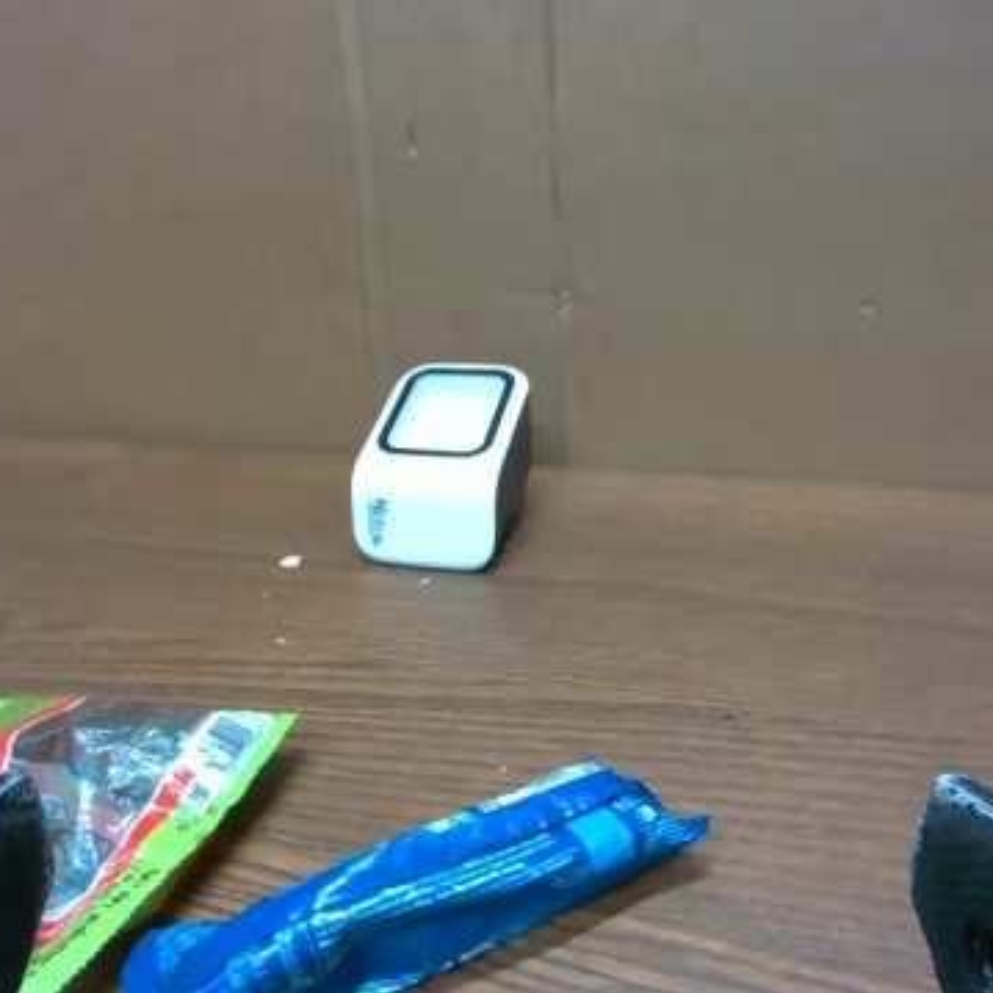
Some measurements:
fingertip approach offset of the green snack bag at column 136, row 764 ... 20.2 cm
fingertip plane to the blue wrapper at column 457, row 886 ... 12.8 cm
the green snack bag at column 136, row 764 left-right relation to gripper ... left
lateral correction for the blue wrapper at column 457, row 886 ... 0.6 cm left
